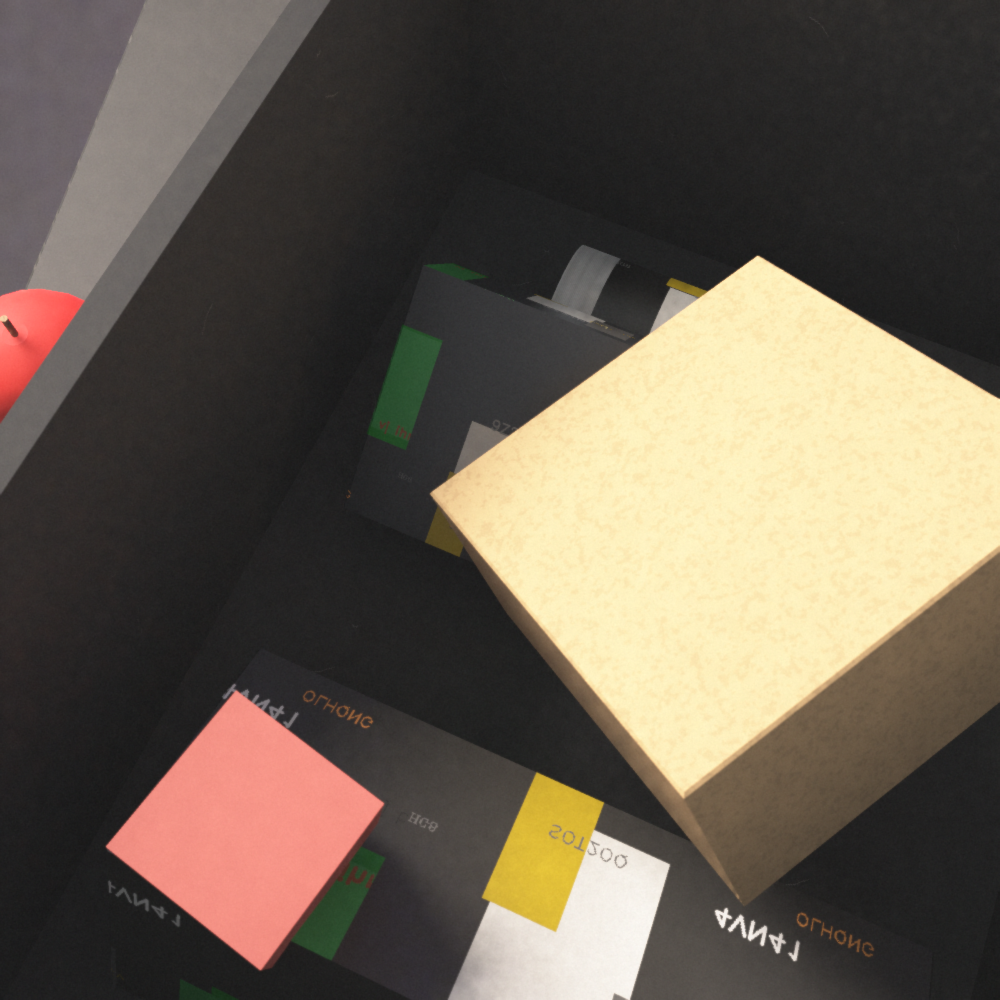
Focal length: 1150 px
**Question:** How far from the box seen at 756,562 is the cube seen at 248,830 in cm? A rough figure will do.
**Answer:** My estimate is 13 centimeters.

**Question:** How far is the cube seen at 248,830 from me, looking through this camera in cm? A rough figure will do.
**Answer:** 25 centimeters from the camera.

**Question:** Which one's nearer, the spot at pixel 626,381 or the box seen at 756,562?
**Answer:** The box seen at 756,562 is closer.

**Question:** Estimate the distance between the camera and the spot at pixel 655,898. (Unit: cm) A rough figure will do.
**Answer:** 31 centimeters, roughly.

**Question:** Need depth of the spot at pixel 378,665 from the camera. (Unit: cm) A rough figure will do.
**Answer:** It's roughly 41 centimeters from the lens.

